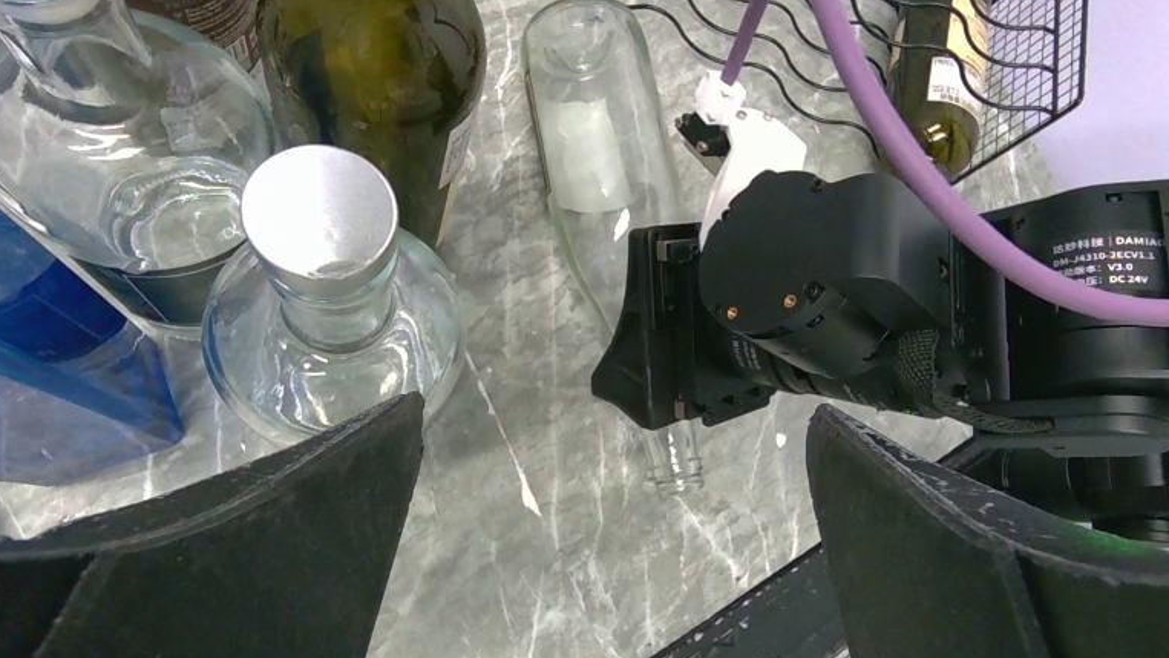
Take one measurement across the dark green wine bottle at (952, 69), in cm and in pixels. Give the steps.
True size ~ 7.7 cm
Edges: (890, 62), (988, 73)
Size in the image = sqrt((988 - 890)**2 + (73 - 62)**2) = 99 px
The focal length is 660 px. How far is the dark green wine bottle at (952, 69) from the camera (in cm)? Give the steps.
Depth = focal length * true size / size in the image = 660 * 7.7 / 99 = 51.3 cm
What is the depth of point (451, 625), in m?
0.354
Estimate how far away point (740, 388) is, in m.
0.327
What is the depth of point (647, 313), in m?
0.316
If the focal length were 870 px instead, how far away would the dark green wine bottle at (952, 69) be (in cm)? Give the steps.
Depth = focal length * true size / size in the image = 870 * 7.7 / 99 = 67.7 cm
